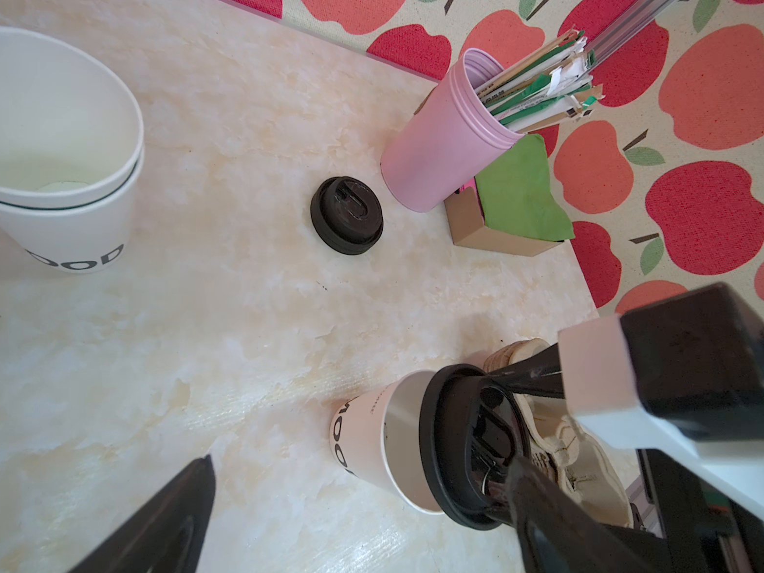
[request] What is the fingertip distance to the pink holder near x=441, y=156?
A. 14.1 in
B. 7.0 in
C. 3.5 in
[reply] A
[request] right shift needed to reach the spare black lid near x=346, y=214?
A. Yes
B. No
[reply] B
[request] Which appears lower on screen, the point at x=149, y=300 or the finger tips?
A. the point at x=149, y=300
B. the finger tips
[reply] B
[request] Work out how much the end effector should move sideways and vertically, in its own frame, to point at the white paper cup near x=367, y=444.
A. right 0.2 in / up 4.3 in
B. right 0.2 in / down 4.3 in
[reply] B
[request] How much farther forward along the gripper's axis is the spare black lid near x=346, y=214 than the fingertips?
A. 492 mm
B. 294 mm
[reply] B
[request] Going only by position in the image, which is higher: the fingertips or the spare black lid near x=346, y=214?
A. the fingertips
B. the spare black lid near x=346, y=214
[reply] B
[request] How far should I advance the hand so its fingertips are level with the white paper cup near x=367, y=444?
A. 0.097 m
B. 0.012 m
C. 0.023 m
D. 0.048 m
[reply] A
